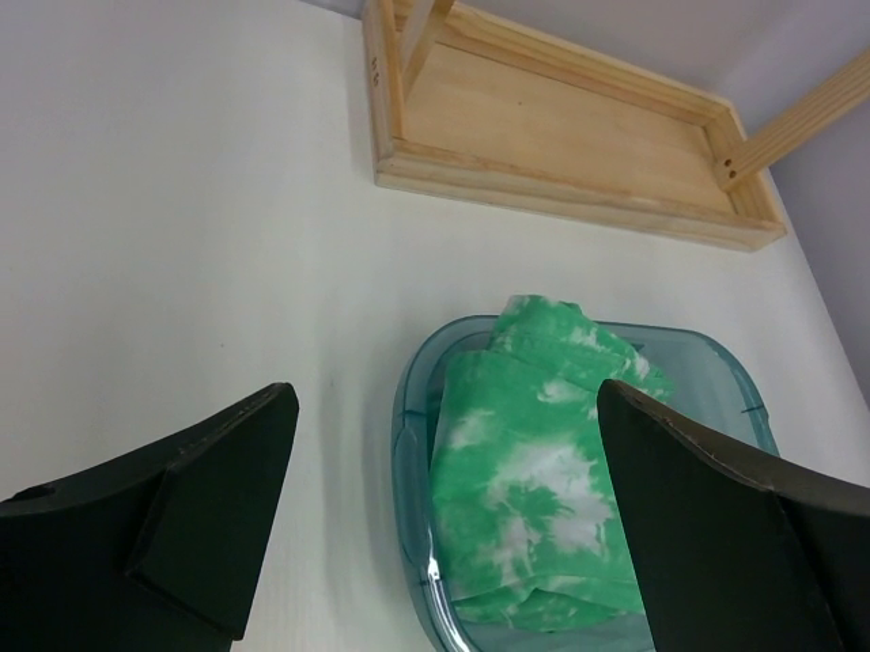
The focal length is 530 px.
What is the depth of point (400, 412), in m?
0.35
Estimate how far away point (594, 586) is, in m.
0.34
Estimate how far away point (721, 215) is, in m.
0.67
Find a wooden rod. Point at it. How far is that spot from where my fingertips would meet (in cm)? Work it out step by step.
Where the fingertips would meet: at (445, 395), depth ≈ 14.9 cm
Wooden rod: at (844, 91), depth ≈ 62.9 cm
Ahead = object depth - fingertip depth = 62.9 - 14.9 = 48.0 cm
Right of the fingertips ≈ 48.1 cm
Down from the fingertips ≈ -30.1 cm
Distance = sqrt(ahead^2 + right^2 + down^2) = sqrt(48.0^2 + 48.1^2 + (-30.1)^2) = 74.3 cm
